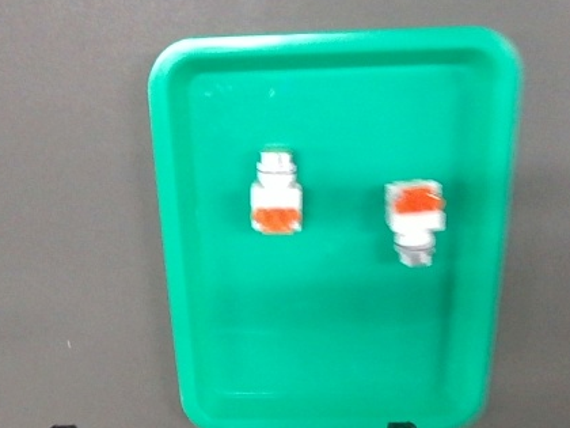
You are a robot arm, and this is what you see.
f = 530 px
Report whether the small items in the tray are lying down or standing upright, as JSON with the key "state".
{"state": "lying down"}
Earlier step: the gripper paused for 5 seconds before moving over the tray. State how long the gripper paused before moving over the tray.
The gripper paused for 5 seconds.
What's the spatial distance between pixel <23, 133> and the tray at <211, 268>? Roughly is fine. Spell it out.
One hundred eighty-seven millimetres.
How much distance lies between pixel <253, 205> and pixel <297, 359>, point to point? Roughly is fine. Spell it out.
One hundred fifty-six millimetres.
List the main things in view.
A green tray on a grey surface holds two small white bottle-shaped items with orange patches.
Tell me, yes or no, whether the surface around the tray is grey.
Yes, the surface around the tray is grey.
